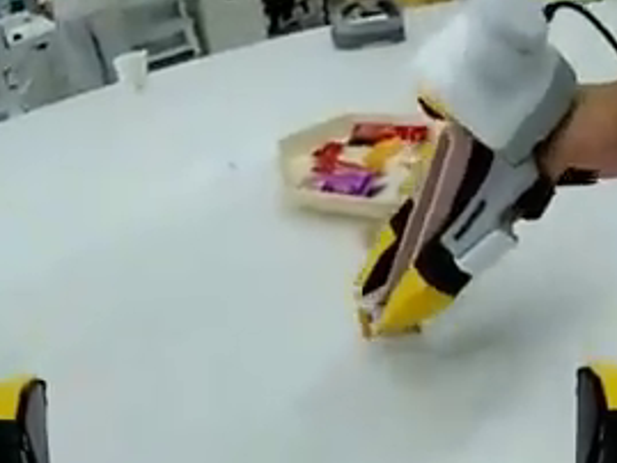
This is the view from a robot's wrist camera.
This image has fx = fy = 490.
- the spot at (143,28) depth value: 259.3 cm.
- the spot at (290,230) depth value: 46.8 cm.
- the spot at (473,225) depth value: 25.3 cm.
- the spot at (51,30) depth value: 216.5 cm.
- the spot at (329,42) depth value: 105.7 cm.
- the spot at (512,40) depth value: 19.7 cm.
